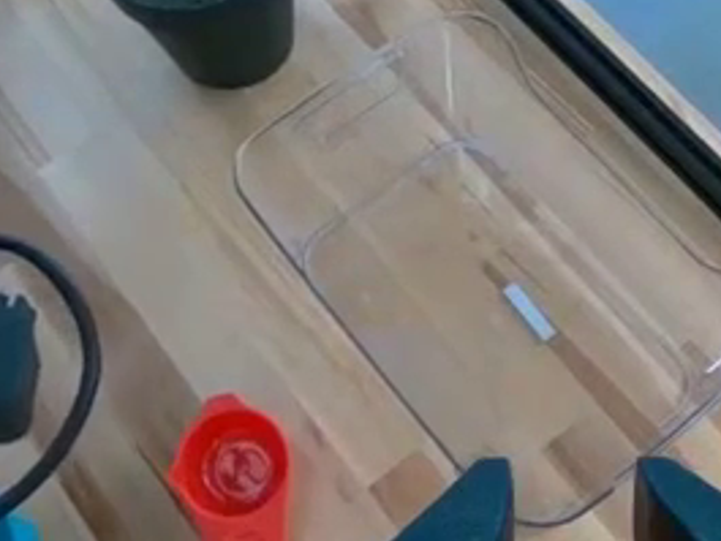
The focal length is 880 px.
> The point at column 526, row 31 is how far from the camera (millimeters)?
611 mm
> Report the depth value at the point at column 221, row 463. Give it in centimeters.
49.8 cm
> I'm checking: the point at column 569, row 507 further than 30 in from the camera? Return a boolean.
false
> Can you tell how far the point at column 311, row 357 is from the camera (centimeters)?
53.1 cm
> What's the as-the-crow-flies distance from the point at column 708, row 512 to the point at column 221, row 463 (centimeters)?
43.9 cm
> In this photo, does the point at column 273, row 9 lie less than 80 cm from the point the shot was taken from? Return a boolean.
true
